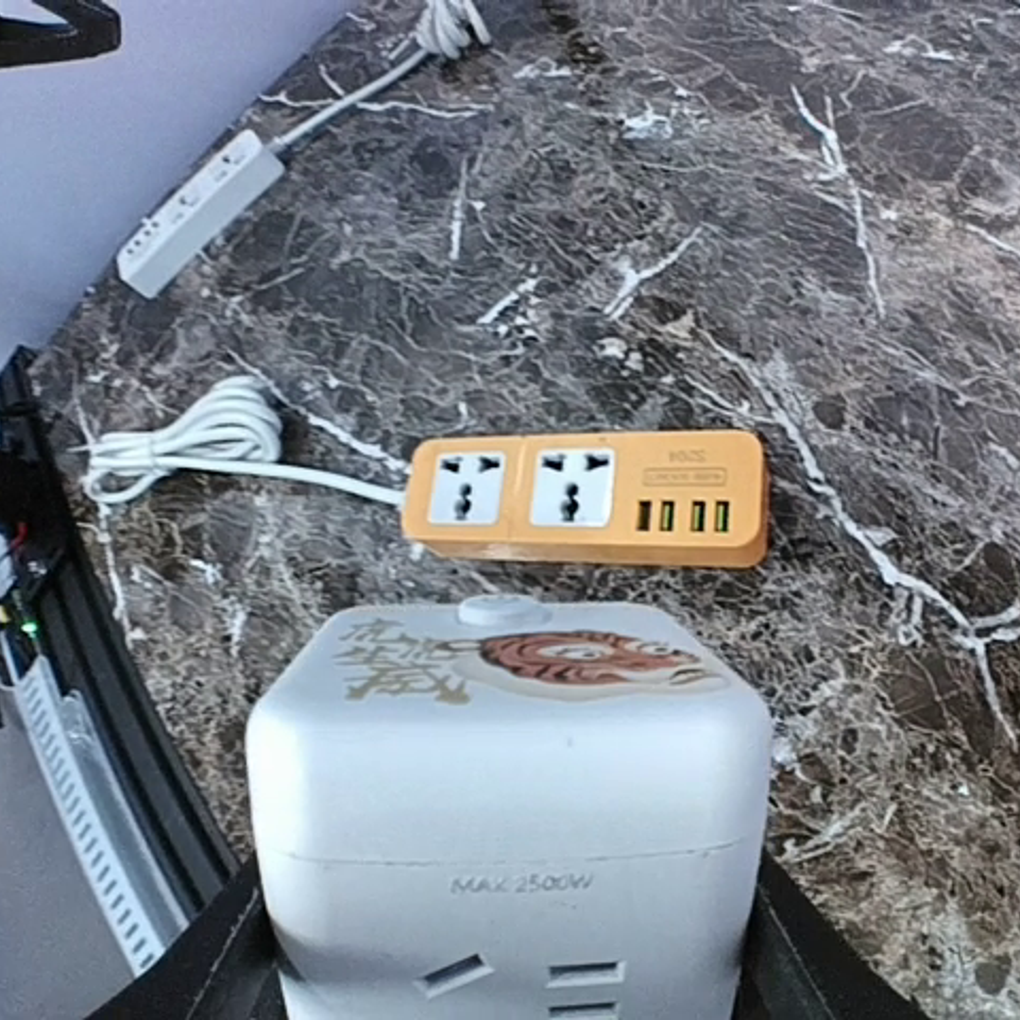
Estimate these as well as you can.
Prompt: In a left-right flipped copy of this picture, which side would the orange power strip at (591, 498) be on relative to the socket at (243, 168), right or left?
[1] right [2] left
Response: [2]

Prompt: Zoomed in at the bottom of this image and scrolling up, which of the orange power strip at (591, 498) or the socket at (243, 168) comes into view first?
[1] the socket [2] the orange power strip
Response: [2]

Prompt: Going from the bottom of the image toward the top, which do you get to later: the orange power strip at (591, 498) or the socket at (243, 168)?
[1] the orange power strip [2] the socket
Response: [2]

Prompt: Would the socket at (243, 168) have to shift right in the image to move horizontally toward the orange power strip at (591, 498)?
[1] no [2] yes
Response: [2]

